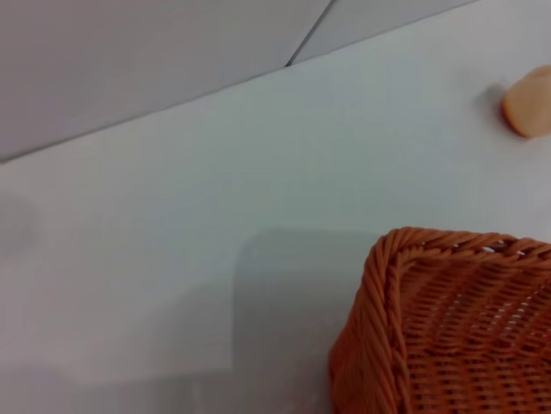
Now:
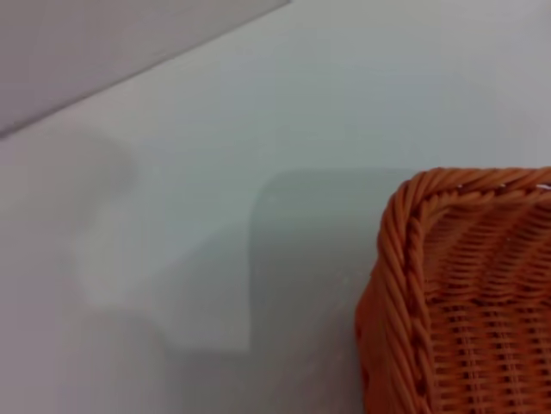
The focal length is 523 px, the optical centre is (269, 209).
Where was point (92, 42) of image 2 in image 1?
[104, 104]
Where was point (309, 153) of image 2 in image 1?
[285, 215]
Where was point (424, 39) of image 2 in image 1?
[384, 126]
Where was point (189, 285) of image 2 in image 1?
[174, 328]
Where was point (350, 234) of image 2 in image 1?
[319, 289]
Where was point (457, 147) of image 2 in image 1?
[411, 220]
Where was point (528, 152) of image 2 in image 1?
[470, 228]
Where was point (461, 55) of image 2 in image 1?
[413, 142]
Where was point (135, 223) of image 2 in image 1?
[127, 268]
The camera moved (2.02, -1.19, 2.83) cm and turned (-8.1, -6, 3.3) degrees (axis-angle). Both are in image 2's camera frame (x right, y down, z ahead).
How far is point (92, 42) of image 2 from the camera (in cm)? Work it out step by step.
In image 1: (104, 104)
Lens distortion: small
With the camera's turn undone = (104, 104) rotated by (8.1, 6, -3.3) degrees = (150, 37)
Parallax in x = 150 - 92 = 58 px
Pixels from centre = 150 - 269 = -119 px
Depth = (focal length · move right - pixels from centre · move ahead) / parallax = (523 · 2.02 - (-119) · 2.83) / 58 = (1056.46 - (-336.77)) / 58 = 1393.23 / 58 = 24.0 cm
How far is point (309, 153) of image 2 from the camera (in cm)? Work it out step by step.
In image 1: (285, 215)
Lens distortion: small
With the camera's turn undone = (285, 215) rotated by (8.1, 6, -3.3) degrees = (339, 138)
Parallax in x = 339 - 309 = 30 px
Pixels from centre = 339 - 269 = 70 px
Depth = (focal length · move right - pixels from centre · move ahead) / parallax = (523 · 2.02 - 70 · 2.83) / 30 = (1056.46 - 198.1) / 30 = 858.36 / 30 = 28.6 cm
